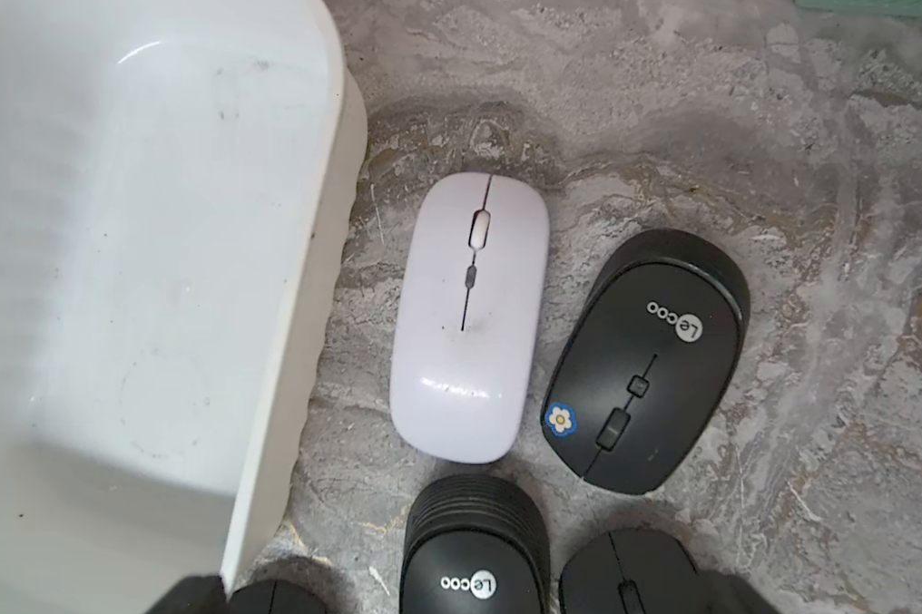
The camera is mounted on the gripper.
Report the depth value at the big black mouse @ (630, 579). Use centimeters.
~23.1 cm.
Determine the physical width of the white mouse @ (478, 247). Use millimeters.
~56 mm.
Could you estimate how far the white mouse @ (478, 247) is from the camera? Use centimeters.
~24.5 cm.
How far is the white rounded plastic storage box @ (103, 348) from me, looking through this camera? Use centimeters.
~29.2 cm.
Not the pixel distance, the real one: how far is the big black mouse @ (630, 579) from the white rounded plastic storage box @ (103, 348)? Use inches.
~10.0 in.
